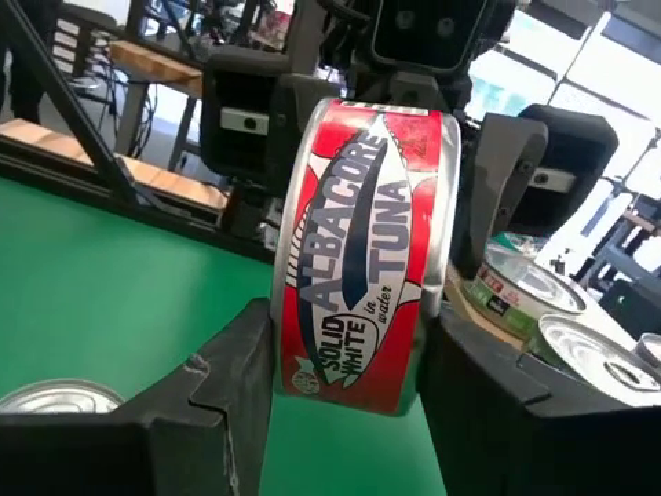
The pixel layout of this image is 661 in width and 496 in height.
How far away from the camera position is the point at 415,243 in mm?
90

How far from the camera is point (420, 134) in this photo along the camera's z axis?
9.7 centimetres

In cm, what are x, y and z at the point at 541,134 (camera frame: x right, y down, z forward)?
(8.6, -4.6, 18.6)

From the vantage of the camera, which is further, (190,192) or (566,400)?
(190,192)

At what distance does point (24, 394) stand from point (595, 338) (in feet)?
1.15

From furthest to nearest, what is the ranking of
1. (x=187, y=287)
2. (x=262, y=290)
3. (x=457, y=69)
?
(x=262, y=290) > (x=187, y=287) > (x=457, y=69)

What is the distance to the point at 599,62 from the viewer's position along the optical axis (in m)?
4.28

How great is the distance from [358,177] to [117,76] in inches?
71.80

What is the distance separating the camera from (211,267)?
20.11 inches

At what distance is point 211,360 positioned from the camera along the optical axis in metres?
0.07

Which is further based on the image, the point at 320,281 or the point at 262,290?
the point at 262,290

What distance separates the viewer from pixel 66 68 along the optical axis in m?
1.51

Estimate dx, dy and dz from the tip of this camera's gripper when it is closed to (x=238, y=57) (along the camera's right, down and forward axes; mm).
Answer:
(-45, -100, 82)

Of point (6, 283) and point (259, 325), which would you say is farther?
point (6, 283)

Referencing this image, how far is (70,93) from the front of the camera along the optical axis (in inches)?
18.49

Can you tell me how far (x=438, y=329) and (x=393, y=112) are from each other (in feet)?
0.16

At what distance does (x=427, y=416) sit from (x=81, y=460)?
7.6cm

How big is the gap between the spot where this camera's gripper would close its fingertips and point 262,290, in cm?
41.6

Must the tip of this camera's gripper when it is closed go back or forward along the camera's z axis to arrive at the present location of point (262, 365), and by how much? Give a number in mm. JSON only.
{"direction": "back", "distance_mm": 29}

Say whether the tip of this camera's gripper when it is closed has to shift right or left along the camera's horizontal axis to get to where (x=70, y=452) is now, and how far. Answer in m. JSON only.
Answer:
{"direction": "left", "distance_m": 0.025}

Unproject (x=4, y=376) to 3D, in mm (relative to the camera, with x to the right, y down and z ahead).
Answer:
(-220, 87, 291)

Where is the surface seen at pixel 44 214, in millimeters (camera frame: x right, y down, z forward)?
(-309, -36, 467)

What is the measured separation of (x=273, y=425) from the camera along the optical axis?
354mm

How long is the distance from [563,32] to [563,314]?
15.852ft

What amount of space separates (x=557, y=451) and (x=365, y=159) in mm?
62

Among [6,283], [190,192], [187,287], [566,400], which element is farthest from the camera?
[190,192]

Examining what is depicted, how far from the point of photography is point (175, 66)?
143.8cm
